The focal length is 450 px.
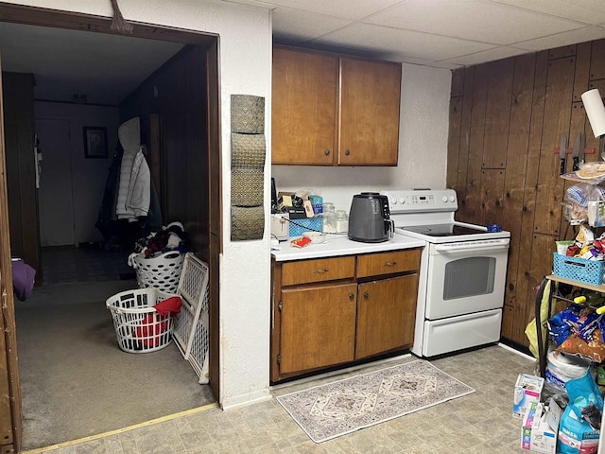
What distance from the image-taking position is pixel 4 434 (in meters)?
2.04

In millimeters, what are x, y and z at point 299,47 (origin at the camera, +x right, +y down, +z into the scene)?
(-20, -1100, 2742)

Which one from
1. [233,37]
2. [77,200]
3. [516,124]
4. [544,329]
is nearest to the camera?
[233,37]

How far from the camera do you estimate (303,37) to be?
9.17 feet

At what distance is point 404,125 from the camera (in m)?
3.54

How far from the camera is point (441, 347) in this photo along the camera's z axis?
3105 millimetres

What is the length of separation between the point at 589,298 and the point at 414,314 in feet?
3.42

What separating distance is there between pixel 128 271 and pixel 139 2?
3.93 meters

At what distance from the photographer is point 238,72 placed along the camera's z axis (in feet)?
7.43

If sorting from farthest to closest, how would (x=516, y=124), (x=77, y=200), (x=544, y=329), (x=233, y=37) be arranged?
(x=77, y=200) > (x=516, y=124) > (x=544, y=329) > (x=233, y=37)

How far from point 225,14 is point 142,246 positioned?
2.27m

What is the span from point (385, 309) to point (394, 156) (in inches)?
43.0

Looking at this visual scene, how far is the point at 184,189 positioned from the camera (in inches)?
137

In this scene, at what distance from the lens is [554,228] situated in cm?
298

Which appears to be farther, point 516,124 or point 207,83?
point 516,124

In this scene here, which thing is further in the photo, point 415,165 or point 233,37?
point 415,165

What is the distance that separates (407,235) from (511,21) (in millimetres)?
1451

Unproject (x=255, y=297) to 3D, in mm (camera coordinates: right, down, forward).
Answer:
(-260, 391, 2479)

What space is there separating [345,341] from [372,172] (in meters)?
1.37

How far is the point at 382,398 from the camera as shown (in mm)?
2604

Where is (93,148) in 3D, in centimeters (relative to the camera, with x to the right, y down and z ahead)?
(-317, -118, 675)

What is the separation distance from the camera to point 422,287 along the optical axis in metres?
3.05

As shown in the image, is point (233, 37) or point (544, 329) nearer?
point (233, 37)
